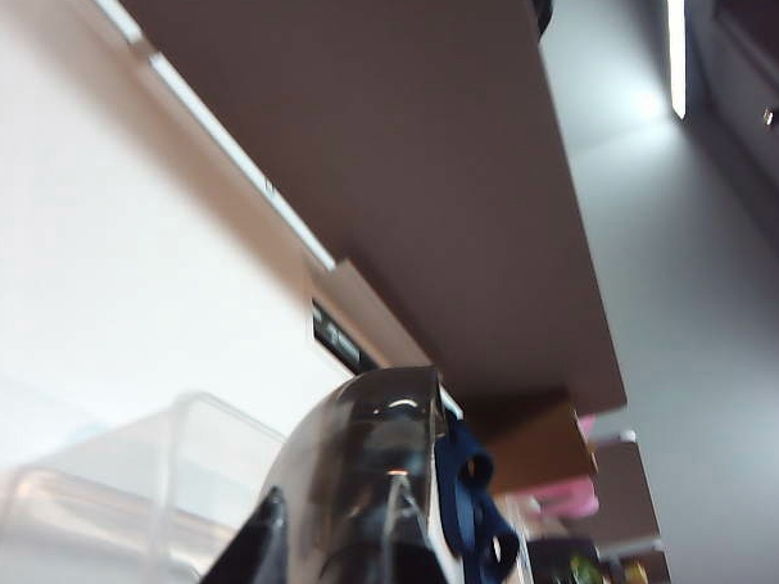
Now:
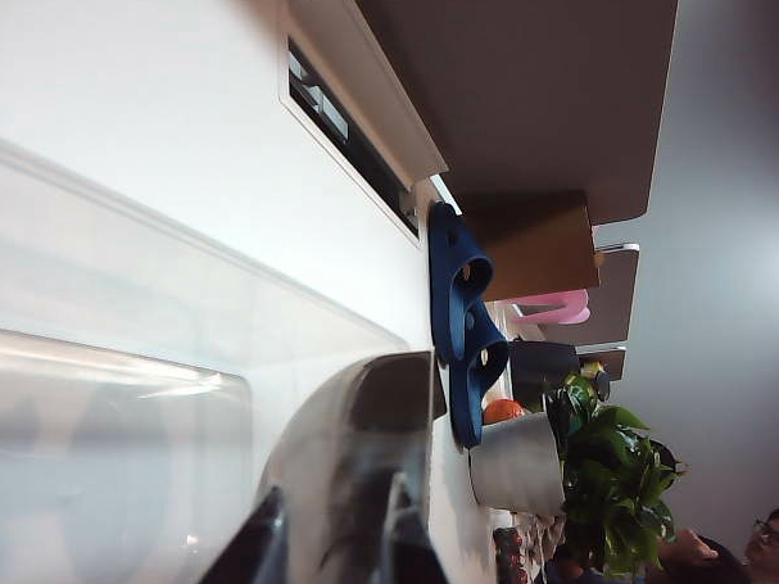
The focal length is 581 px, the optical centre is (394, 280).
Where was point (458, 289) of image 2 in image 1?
[465, 485]
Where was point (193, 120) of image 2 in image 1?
[253, 364]
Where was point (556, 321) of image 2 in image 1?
[571, 514]
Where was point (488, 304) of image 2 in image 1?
[497, 499]
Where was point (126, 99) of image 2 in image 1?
[217, 357]
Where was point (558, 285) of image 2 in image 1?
[560, 476]
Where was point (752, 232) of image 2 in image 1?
[767, 415]
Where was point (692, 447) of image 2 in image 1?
out of view
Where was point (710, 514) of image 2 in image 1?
out of view
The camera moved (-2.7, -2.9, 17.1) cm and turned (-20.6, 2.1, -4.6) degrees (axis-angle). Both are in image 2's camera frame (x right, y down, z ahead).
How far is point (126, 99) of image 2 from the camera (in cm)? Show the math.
Same point in image 1: (217, 357)
Lens distortion: small
Without the rotation = (217, 357) rotated by (20.6, -2.1, 4.6) degrees = (192, 129)
Shift in x = 192 - 126 = 66 px
Pixels from centre = 192 - 394 = -202 px
Depth = (focal length * move right - pixels from centre * move ahead) / shift = (581 * (-2.7) - (-202) * 17.1) / 66 = (-1568.7 - (-3454.2)) / 66 = 1885.5 / 66 = 28.6 cm
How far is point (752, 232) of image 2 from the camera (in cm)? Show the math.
Same point in image 1: (767, 415)
Lens distortion: small
Without the rotation = (767, 415) rotated by (20.6, -2.1, 4.6) degrees = (725, 230)
Shift in x = 725 - 752 = -27 px
Pixels from centre = 725 - 394 = 331 px
Depth = (focal length * move right - pixels from centre * move ahead) / shift = (581 * (-2.7) - 331 * 17.1) / (-27) = (-1568.7 - 5660.1) / (-27) = -7228.8 / (-27) = 267.7 cm
